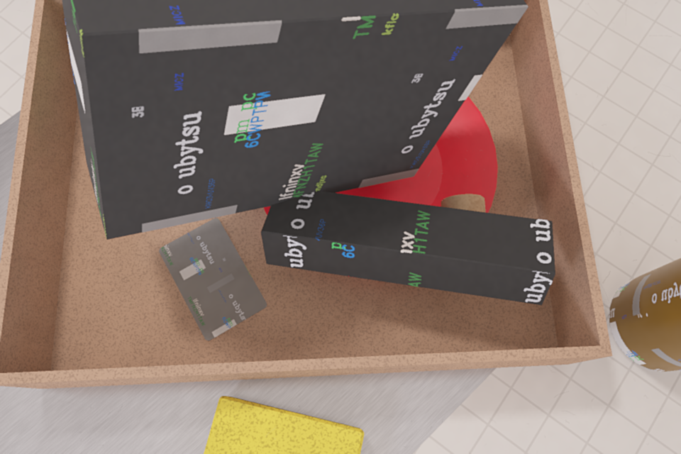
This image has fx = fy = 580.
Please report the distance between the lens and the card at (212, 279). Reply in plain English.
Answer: Roughly 45.9 cm.
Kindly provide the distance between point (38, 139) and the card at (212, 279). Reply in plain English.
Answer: Just about 16.6 cm.
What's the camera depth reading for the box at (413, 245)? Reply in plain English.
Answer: It's about 37.4 cm away.
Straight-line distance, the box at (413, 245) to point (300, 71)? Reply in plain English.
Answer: 14.1 cm
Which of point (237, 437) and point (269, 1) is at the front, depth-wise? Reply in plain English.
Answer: That would be point (269, 1).
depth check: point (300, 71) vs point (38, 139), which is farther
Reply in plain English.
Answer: Point (38, 139), I'd say.
